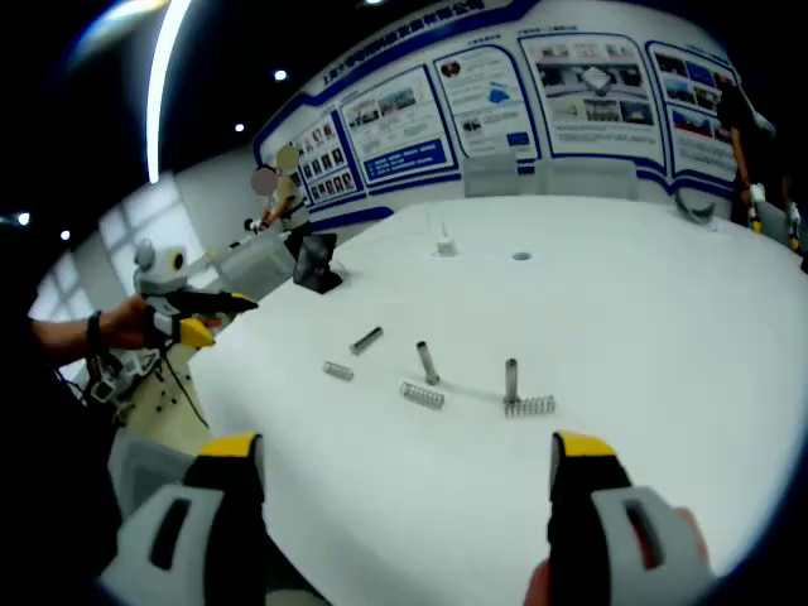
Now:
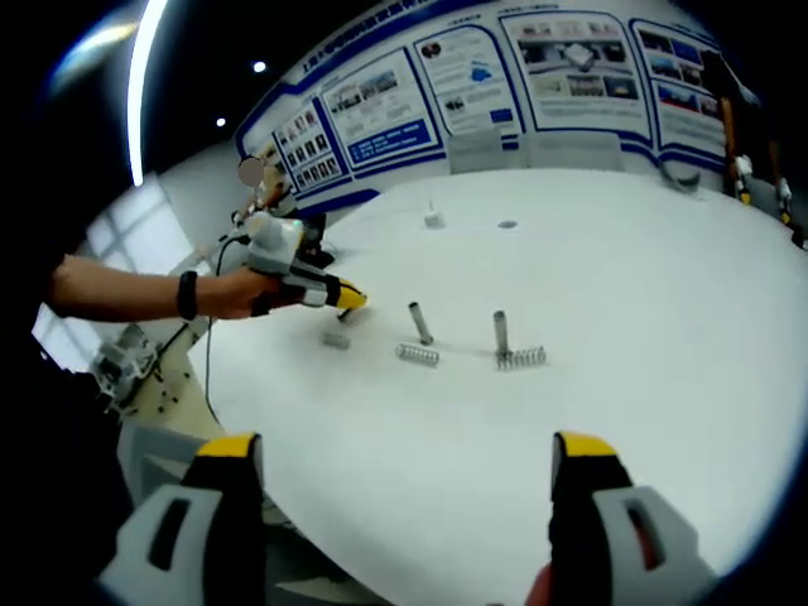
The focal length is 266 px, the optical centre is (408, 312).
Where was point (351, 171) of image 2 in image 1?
[366, 187]
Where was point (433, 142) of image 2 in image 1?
[449, 162]
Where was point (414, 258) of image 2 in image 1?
[425, 287]
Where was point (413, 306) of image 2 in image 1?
[421, 345]
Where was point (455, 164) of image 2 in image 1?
[469, 187]
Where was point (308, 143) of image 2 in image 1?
[325, 156]
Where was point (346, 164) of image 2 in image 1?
[361, 180]
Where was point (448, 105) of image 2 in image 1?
[465, 126]
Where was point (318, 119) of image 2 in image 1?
[336, 132]
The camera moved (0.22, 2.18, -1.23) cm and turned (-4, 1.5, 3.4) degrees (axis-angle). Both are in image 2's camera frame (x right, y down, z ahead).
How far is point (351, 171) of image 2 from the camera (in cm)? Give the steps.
Match in image 1: (366, 187)
Lens distortion: too large to triangulate
Depth by eye ≈ 269.2 cm
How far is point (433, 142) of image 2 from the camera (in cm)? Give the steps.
Match in image 1: (449, 162)
Lens distortion: too large to triangulate
Depth by eye ≈ 202.3 cm
